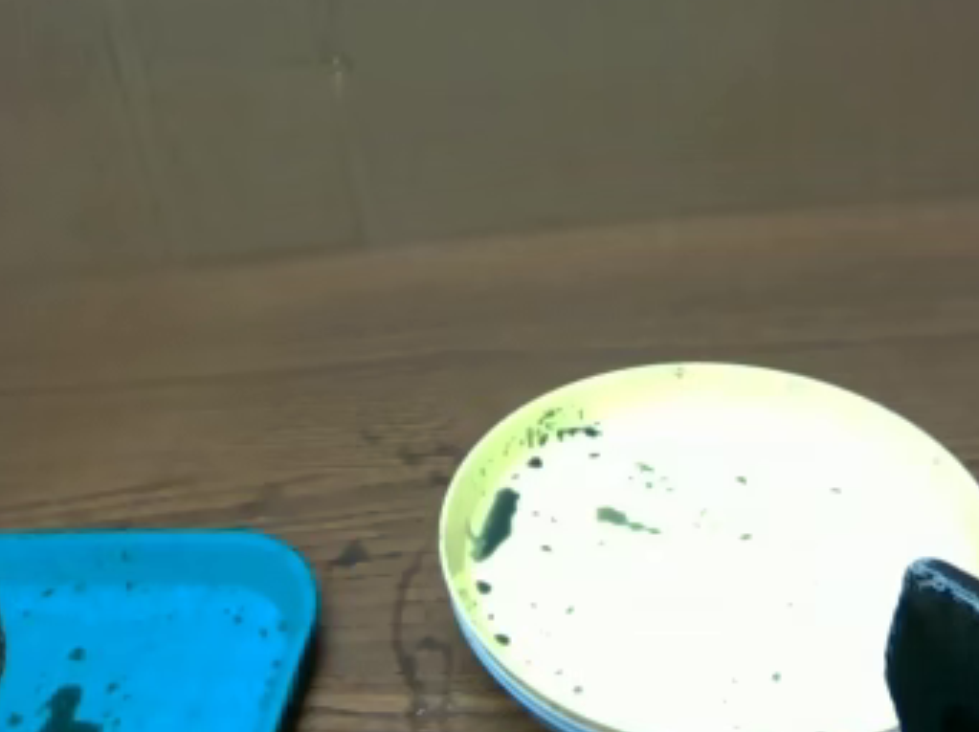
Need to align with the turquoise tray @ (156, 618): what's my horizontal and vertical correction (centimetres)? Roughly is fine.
Move 11 centimetres left and 20 centimetres down.

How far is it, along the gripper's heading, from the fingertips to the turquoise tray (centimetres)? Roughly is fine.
Still 19 centimetres.

